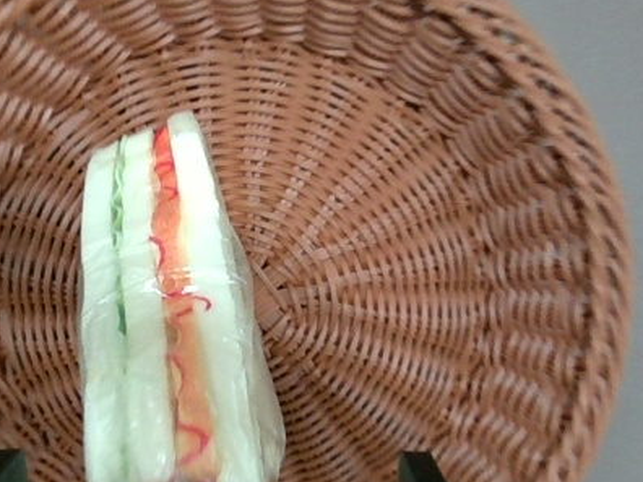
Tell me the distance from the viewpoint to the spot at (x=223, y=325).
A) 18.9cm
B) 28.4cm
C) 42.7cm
A
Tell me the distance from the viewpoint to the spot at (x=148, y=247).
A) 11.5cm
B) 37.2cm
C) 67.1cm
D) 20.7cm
D
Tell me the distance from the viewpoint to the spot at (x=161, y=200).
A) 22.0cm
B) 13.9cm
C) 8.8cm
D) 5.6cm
A
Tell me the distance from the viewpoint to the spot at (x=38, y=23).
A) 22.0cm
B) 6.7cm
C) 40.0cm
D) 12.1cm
A
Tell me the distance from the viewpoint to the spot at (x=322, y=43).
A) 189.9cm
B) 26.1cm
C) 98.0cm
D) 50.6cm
B
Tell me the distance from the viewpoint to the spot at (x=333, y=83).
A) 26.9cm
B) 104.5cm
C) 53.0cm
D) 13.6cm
A
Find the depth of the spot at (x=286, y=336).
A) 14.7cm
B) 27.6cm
B
